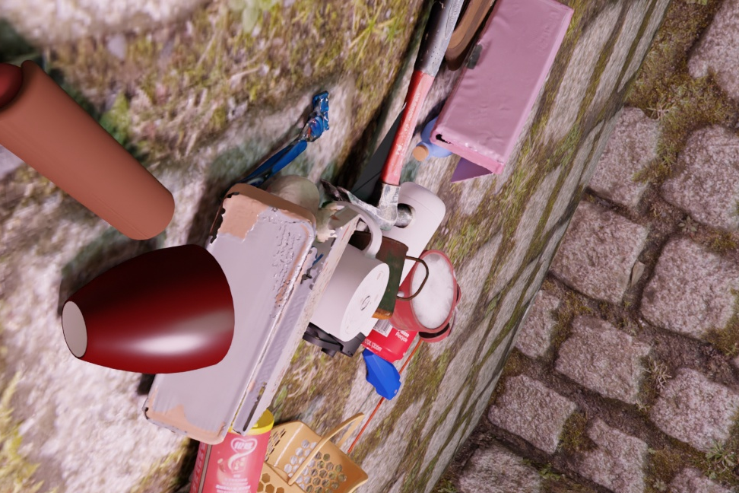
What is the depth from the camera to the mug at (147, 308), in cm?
46.8
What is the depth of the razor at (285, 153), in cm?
57.4
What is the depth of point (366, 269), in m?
0.799
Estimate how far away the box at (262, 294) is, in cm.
58.2
